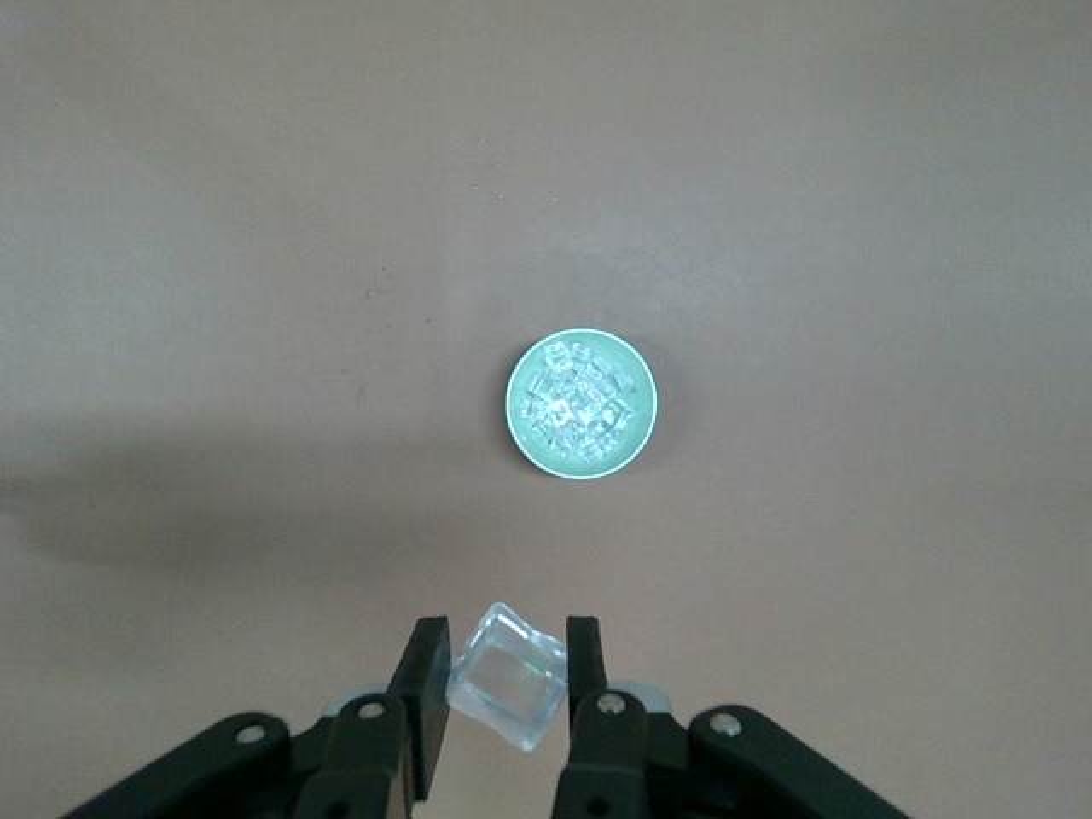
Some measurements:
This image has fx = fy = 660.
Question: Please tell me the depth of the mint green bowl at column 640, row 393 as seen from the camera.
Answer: approx. 605 millimeters

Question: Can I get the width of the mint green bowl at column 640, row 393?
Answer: approx. 135 millimeters

